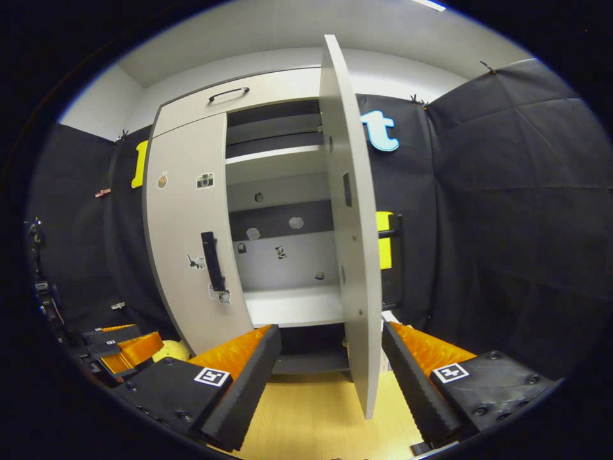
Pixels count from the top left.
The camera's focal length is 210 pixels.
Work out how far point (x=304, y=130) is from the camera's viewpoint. 64.5 cm.
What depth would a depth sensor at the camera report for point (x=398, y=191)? 86.8 cm.
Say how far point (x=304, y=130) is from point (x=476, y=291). 102.7 cm.
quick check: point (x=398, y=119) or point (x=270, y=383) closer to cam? Point (x=270, y=383).
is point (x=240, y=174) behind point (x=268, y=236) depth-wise No.
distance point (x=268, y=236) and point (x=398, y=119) 94.0 cm.
